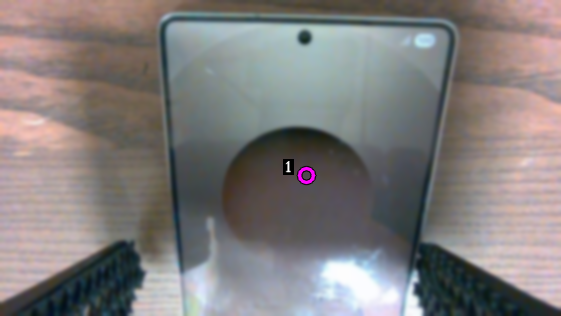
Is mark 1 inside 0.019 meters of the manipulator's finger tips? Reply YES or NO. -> NO
